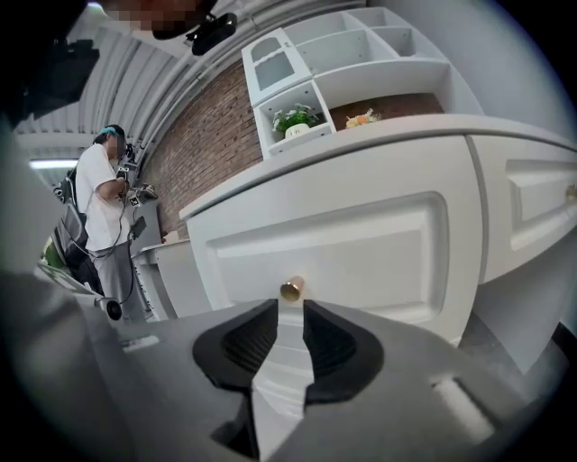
Query: Is it pixel <331, 243> or the potted plant at <296, 121> that's closer to the camera? Answer "can't see it" if you can't see it.
Result: pixel <331, 243>
Query: How far into the scene is the knob at <290, 289>, counting from the camera, in cm? Answer "can't see it" if you can't see it.
Result: 12.0 cm
Query: Is pixel <308, 116> farther from the camera than pixel <279, 285>, or is it the other way around?
Result: pixel <308, 116>
Query: Say the depth of the drawer at <334, 254>. (Unit: cm)
Answer "can't see it" if you can't see it.
Result: 11.6 cm
Query: From where this photo was taken, how far away is pixel <232, 289>, in cm?
Result: 18.0 cm
